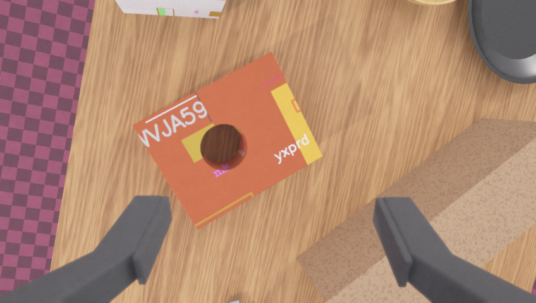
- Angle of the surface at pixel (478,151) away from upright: 0°
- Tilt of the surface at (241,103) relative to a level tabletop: 0°
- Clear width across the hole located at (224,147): 4 centimeters
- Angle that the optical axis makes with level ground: 74°
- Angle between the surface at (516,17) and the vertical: 90°
